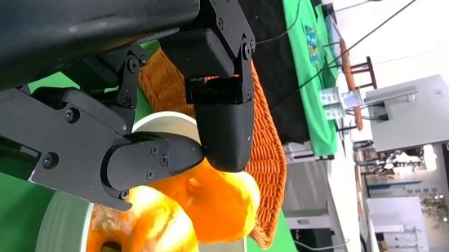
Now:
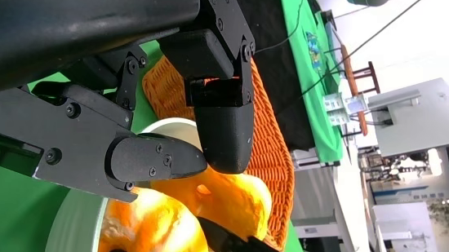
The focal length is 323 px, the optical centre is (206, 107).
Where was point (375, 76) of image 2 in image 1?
[372, 71]
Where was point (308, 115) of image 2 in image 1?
[304, 108]
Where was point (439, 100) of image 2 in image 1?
[436, 97]
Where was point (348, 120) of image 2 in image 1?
[344, 114]
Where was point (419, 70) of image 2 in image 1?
[417, 66]
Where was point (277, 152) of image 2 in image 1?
[270, 146]
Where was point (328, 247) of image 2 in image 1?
[320, 238]
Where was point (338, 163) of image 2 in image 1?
[332, 157]
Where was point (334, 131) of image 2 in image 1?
[329, 125]
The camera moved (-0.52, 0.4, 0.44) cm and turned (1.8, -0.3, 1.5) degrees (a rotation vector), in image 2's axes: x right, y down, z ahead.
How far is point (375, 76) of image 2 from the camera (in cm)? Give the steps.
In image 1: (372, 71)
Lens distortion: small
With the camera's turn undone = (372, 71) rotated by (-1.8, 0.3, -1.5) degrees = (373, 77)
Shift in x = 373 - 375 = -2 px, too small to triangulate
Estimated depth: about 116.9 cm
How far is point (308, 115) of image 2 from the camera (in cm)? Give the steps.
In image 1: (304, 108)
Lens distortion: small
With the camera's turn undone = (304, 108) rotated by (-1.8, 0.3, -1.5) degrees = (306, 116)
Shift in x = 306 - 308 = -2 px, too small to triangulate
Estimated depth: about 100.2 cm
